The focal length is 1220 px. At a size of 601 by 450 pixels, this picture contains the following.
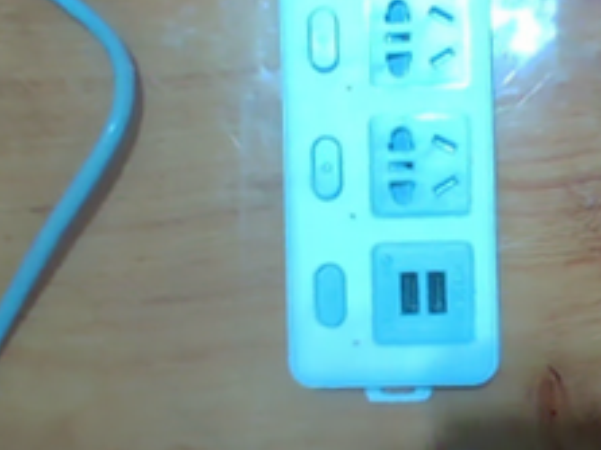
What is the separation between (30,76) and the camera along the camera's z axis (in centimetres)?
44.2

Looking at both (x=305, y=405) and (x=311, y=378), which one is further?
(x=305, y=405)

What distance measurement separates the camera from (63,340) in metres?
0.444

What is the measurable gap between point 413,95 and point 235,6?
0.259 ft

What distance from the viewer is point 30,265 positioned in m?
0.434

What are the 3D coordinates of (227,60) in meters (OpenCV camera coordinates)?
(-0.026, -0.058, 0.433)

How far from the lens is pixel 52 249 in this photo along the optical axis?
0.436m

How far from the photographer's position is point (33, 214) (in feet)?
1.454

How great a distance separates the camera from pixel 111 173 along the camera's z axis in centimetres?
44.0

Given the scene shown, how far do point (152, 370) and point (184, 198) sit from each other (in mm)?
63

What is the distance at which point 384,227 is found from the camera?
39.8 cm

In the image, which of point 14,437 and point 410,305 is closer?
point 410,305

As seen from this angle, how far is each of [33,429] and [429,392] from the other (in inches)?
5.60

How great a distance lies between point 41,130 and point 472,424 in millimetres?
185

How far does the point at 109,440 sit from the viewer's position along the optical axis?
44.3cm

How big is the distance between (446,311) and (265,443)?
87 mm

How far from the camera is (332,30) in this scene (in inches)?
15.59

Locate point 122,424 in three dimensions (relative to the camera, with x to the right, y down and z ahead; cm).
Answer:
(-6.3, 7.1, 44.2)

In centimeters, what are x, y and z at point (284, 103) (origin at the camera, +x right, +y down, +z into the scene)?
(-0.5, -4.0, 40.1)
